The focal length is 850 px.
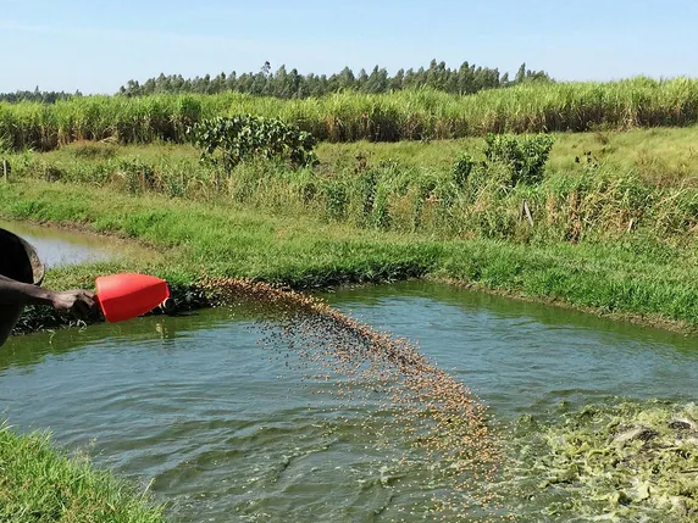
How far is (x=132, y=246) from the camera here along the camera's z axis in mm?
15917

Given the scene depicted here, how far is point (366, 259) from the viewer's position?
13.1m

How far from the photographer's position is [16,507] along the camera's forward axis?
15.3ft

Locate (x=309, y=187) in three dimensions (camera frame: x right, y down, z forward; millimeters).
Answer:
(-818, -1555, 17955)

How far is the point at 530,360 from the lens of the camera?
29.1ft

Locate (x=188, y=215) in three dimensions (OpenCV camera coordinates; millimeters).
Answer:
(-3086, -896, 16788)

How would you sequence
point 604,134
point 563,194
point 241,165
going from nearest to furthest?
1. point 563,194
2. point 241,165
3. point 604,134

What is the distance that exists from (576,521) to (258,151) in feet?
56.3

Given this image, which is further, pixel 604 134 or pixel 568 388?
pixel 604 134

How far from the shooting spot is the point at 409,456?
20.6ft

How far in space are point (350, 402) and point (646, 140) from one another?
63.8 ft

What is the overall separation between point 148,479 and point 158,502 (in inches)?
15.1

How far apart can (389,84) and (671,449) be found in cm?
5493

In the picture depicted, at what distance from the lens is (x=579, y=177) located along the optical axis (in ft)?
49.3

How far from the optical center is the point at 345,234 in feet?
49.8

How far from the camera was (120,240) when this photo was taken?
1676 cm

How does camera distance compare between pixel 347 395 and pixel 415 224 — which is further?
pixel 415 224

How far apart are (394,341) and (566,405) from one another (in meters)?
2.36

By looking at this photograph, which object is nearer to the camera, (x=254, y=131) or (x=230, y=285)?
(x=230, y=285)

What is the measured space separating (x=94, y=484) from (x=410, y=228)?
11201 millimetres

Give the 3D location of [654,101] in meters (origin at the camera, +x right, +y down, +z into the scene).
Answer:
(10.04, -5.26, 27.46)

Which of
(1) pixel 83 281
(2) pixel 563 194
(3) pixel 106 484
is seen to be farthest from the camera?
(2) pixel 563 194

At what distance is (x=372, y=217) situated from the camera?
16.3m
